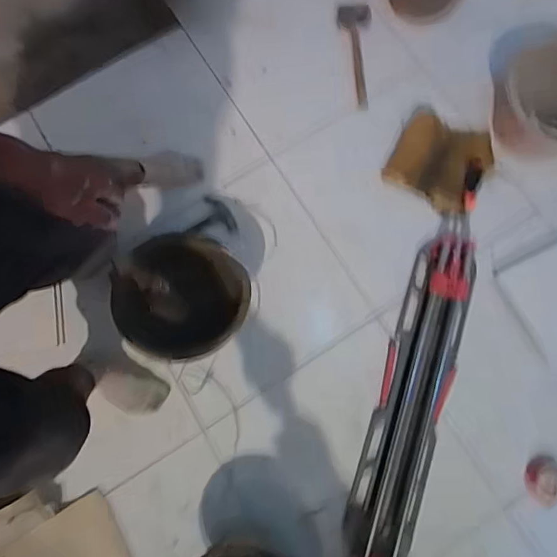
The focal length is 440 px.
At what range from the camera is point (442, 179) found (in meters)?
1.103

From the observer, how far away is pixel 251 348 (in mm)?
1137

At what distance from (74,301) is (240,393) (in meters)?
0.489

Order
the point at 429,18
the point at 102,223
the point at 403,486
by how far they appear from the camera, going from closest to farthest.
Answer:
1. the point at 102,223
2. the point at 403,486
3. the point at 429,18

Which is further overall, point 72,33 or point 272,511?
point 72,33

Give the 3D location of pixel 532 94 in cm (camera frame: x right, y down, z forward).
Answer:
(67.7, -49.3, 111.8)

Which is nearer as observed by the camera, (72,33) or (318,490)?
(318,490)

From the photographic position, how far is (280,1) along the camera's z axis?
1216mm

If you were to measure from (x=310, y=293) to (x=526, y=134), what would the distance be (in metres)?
0.728

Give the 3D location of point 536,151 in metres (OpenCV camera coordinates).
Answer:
(0.703, -0.350, 1.160)

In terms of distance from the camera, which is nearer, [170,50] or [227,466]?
[227,466]

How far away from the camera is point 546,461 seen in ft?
3.385

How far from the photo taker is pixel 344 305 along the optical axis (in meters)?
1.147

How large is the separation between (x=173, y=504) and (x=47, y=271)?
70.1 centimetres

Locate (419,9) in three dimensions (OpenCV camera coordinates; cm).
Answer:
(39.1, -75.0, 114.6)

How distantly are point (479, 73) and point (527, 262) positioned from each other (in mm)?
540

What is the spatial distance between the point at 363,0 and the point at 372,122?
1.292ft

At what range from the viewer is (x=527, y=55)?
3.706 ft

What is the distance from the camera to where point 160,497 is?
3.615 feet

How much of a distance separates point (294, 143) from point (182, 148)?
31.6 cm

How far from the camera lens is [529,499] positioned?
1.093 meters

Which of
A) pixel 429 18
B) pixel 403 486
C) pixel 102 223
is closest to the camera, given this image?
pixel 102 223

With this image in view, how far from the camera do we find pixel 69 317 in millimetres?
1136
